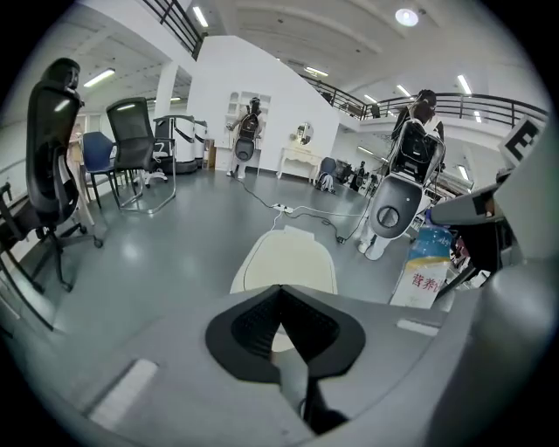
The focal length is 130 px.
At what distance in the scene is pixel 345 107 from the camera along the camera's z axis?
4.212 metres

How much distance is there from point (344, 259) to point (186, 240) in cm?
122.7

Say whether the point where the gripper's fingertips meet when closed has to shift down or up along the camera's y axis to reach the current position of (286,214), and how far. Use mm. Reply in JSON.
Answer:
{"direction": "up", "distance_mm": 133}

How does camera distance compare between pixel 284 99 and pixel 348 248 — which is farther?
pixel 284 99

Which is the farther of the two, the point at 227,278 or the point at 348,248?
the point at 348,248

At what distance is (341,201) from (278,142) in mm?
2158

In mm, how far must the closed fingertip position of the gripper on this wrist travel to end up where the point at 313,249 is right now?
294

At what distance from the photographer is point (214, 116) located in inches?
99.77

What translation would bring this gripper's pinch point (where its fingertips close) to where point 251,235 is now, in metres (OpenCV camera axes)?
(-0.225, 0.059, 0.934)

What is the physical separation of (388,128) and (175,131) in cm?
582.6

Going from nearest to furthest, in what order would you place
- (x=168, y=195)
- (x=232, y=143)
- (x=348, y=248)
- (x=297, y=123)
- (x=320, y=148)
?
(x=348, y=248) → (x=168, y=195) → (x=232, y=143) → (x=297, y=123) → (x=320, y=148)

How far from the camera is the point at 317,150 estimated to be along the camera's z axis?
11.119 feet

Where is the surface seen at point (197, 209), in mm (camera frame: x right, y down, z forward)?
(-803, -114, 1205)

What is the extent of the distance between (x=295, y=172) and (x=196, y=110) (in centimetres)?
313.8

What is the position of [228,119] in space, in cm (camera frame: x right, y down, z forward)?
(-120.7, -248.2, 263.2)

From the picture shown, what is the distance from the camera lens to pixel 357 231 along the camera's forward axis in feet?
5.031

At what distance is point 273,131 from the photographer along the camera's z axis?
2980 mm

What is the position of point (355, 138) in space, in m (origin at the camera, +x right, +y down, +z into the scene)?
(4.097, -4.391, 5.738)

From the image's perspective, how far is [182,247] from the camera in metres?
0.769

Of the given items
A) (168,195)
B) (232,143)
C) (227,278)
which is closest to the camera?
(227,278)

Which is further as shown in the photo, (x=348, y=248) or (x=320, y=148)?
(x=320, y=148)

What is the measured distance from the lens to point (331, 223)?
1550 millimetres

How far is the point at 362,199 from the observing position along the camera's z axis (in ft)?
11.967

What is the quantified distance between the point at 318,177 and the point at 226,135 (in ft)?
8.657

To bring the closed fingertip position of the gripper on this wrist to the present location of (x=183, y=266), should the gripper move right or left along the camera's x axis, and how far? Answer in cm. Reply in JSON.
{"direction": "left", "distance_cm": 55.3}

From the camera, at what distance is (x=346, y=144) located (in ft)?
19.317

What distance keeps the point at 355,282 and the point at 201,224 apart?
1277mm
